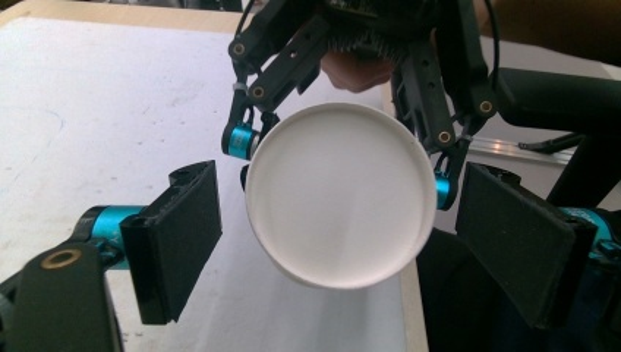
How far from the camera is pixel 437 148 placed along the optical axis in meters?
0.14

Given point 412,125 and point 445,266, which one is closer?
point 412,125

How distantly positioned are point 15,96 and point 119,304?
0.28 m

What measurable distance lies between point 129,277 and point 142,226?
174 millimetres

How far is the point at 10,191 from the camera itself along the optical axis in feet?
0.80

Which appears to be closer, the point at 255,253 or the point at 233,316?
the point at 233,316

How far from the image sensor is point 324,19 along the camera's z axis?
143 mm

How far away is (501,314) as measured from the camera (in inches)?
10.87

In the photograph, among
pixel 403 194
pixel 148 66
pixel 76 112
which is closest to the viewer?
pixel 403 194

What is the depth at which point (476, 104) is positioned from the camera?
13.8 cm

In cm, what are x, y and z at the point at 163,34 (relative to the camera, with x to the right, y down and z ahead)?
(-19.8, -19.0, 42.5)

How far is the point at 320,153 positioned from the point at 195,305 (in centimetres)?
15.1

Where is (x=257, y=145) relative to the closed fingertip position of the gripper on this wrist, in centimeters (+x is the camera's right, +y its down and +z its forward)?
(-3.4, -2.1, 3.2)

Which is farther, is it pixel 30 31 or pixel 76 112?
pixel 30 31

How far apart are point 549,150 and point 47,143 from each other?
1379 mm

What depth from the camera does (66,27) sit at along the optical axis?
1.407 feet

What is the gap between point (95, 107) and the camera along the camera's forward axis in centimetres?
31.5

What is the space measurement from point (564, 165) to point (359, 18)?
130.3 cm

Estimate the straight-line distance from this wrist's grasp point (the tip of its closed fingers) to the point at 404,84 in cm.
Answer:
7.5

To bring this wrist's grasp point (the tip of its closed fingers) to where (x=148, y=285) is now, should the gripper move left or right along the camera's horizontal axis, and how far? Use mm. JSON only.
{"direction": "left", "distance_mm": 42}

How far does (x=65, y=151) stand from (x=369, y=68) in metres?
0.27

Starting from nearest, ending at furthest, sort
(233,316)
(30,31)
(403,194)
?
(403,194) → (233,316) → (30,31)

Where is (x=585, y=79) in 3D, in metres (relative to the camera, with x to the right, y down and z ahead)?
(0.282, -0.098, 0.324)

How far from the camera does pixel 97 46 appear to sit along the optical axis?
39.8cm

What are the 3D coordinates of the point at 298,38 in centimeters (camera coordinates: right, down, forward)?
(-0.6, -6.1, 14.3)

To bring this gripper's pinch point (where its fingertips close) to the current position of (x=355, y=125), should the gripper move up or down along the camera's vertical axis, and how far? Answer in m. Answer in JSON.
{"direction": "up", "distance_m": 0.022}

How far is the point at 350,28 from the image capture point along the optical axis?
0.15 meters
